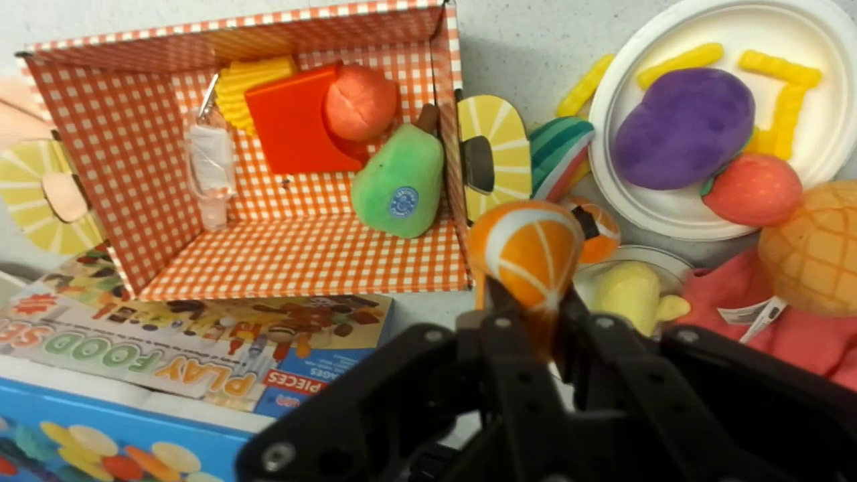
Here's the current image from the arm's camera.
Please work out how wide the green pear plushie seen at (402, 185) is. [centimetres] Probably around 7.6 cm.
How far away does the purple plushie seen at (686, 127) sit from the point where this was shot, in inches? It's about 11.9 in away.
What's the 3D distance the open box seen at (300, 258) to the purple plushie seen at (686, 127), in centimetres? 27.9 cm
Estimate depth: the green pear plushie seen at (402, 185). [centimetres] Roughly 33.8 cm.
